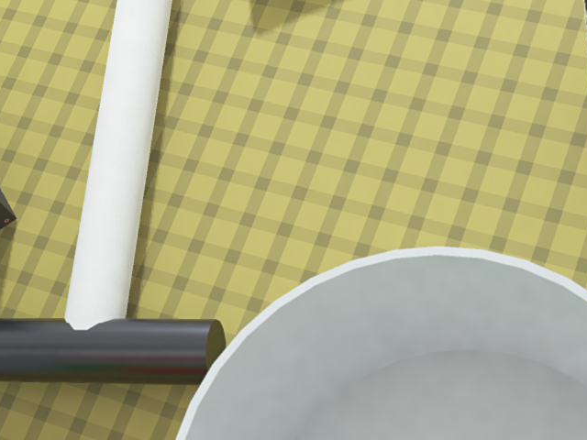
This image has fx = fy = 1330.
How far away from the viewer does pixel 409,239 sit? I need it in centimeters. Tell me briefly.
Relative to the camera, pixel 409,239 sits at a depth of 55.0 cm.
What's the distance from my viewpoint to the hammer located at 105,251? I need it in centimeters. Tell me briefly.
The camera is separated from the hammer located at 105,251 by 55.4 cm.
What's the distance from my viewpoint to pixel 374,391? I need it in centimeters. Tell me briefly.
Pixel 374,391 sits 52.3 cm from the camera.
Compare pixel 123,115 with pixel 582,394: which one is closer to the camera? Tell me briefly.
Between pixel 123,115 and pixel 582,394, the one more in the foreground is pixel 582,394.
From the camera's point of view, is pixel 71,324 more than 30 cm away? Yes or no?
yes
